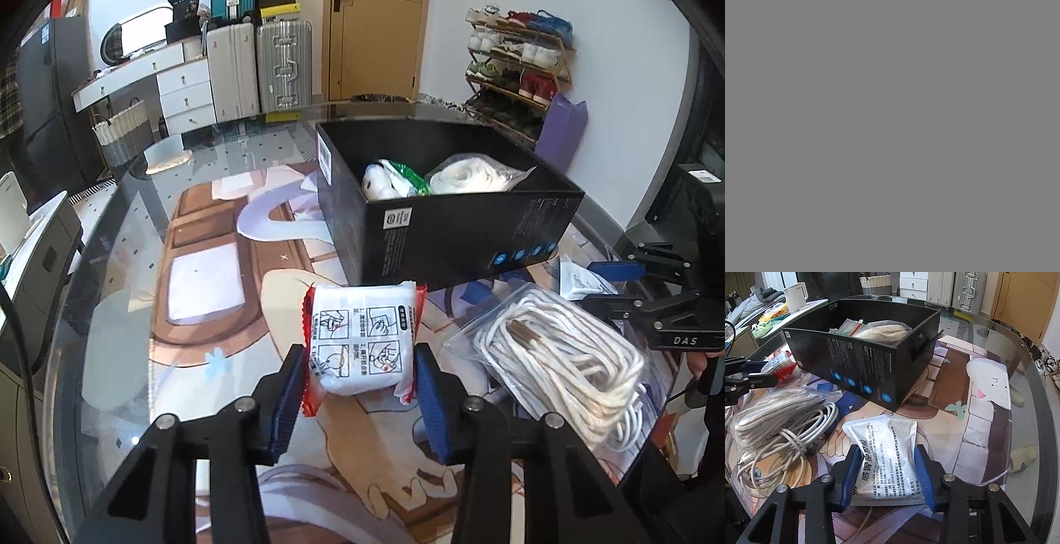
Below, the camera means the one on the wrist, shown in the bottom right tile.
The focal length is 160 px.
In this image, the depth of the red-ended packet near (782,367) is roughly 16 centimeters.
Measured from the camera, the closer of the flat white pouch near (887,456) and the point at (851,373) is the flat white pouch near (887,456).
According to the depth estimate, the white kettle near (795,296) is 71 centimeters from the camera.
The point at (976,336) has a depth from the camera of 33 centimeters.
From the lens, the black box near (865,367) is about 13 centimeters away.
